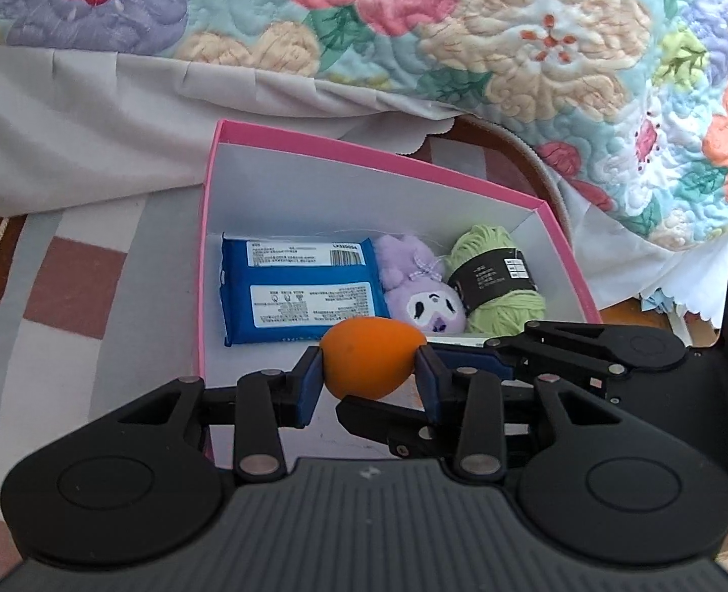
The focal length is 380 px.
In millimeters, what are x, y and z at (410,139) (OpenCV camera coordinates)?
(42, -141, 319)

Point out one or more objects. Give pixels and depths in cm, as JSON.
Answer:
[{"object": "glossy blue plastic packet", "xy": [299, 299], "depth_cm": 25.9}]

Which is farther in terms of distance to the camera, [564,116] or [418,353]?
[564,116]

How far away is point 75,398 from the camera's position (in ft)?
0.57

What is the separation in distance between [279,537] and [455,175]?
10.25 inches

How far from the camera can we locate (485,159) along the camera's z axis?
0.34m

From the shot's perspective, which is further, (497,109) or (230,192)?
(497,109)

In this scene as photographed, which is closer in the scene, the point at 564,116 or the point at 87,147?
the point at 87,147

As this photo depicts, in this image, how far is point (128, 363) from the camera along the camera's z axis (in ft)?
0.66

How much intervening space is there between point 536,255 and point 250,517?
1.086 feet

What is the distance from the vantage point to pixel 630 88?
0.20 m

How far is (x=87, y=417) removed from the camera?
0.17 meters

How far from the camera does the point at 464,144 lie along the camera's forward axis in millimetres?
342

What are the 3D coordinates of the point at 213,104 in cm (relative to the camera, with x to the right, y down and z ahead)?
(-11.1, -13.7, 23.3)

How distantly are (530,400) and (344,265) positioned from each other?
0.20 m

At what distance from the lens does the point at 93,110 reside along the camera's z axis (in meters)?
0.17

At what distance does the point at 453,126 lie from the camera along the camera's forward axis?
329 mm

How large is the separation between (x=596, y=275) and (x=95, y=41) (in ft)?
1.73
